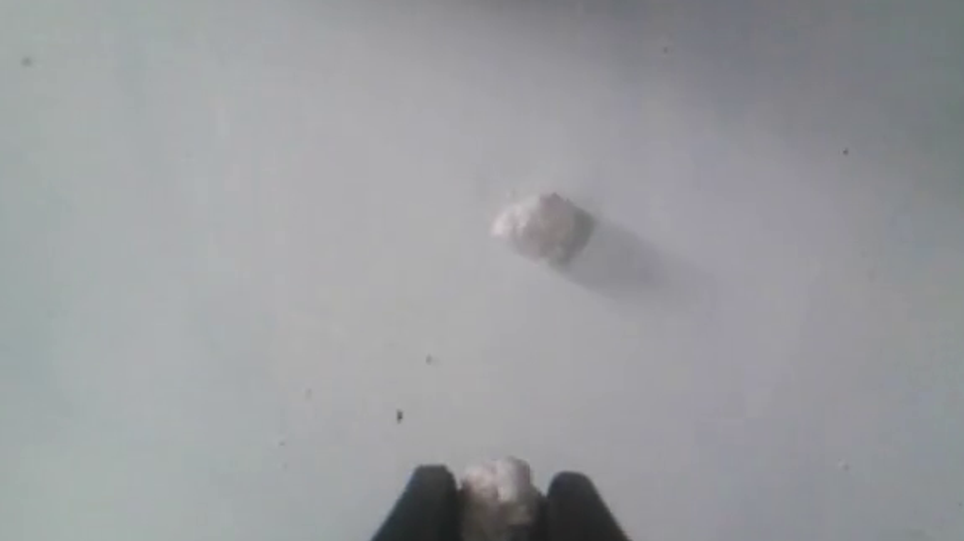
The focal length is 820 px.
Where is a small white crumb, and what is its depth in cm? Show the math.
Location: (542, 223)
Endpoints: (511, 204), (575, 247)
Apparent size = sqrt((575 - 511)^2 + (247 - 204)^2) = 77 px
Physical size ≈ 1.9 cm
Distance from the camera = focal length * physical size / apparent size = 820 * 1.9 / 77 = 20.2 cm
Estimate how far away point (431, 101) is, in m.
0.209
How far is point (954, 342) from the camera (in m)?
0.192
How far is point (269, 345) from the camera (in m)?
0.218
